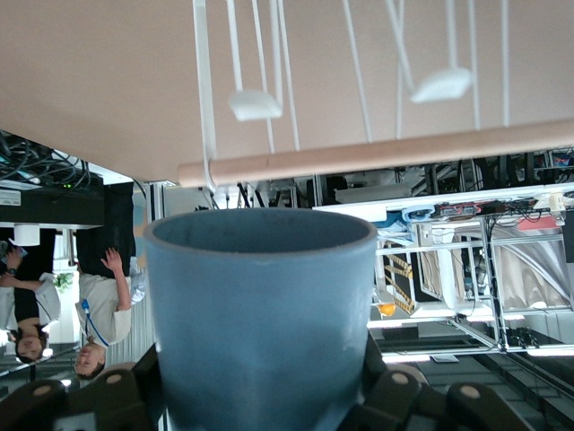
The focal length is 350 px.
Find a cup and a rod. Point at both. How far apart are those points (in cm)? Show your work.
Cup: pixel (260, 306), depth ≈ 8.1 cm
Rod: pixel (377, 155), depth ≈ 18.1 cm
Difference across the image ≈ 7.5 cm
Depth difference = 18.1 - 8.1 = 10.0 cm
Straight-line distance = sqrt(difference across the image^2 + depth difference^2) = sqrt(7.5^2 + 10.0^2) = 12.5 cm
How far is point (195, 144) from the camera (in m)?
0.652
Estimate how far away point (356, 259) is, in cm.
8.9
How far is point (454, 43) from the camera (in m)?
0.380
